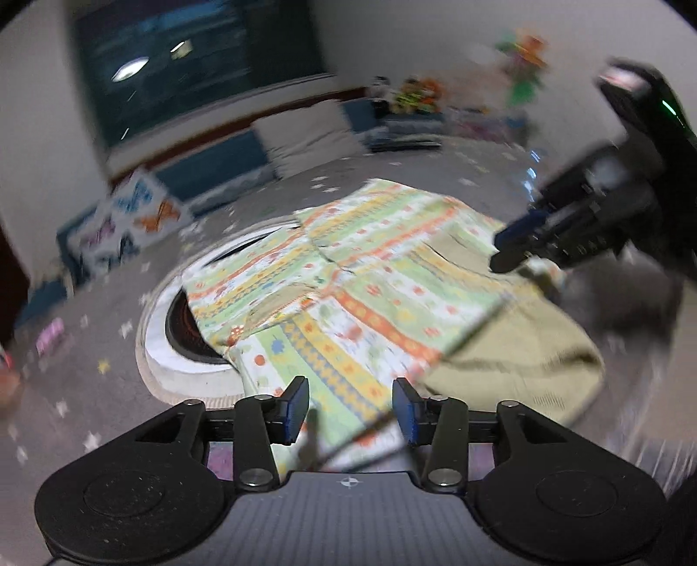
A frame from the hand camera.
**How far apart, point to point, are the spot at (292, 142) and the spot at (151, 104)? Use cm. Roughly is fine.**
About 137 centimeters, straight-line.

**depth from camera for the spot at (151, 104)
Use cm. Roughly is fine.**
That's 180 centimeters.

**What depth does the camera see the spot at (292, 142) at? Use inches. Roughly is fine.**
Looks like 67 inches.

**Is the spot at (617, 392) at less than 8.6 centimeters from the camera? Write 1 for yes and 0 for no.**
0

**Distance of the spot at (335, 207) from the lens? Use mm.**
401 millimeters, roughly.

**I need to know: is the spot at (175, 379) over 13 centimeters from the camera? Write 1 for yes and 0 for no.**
1

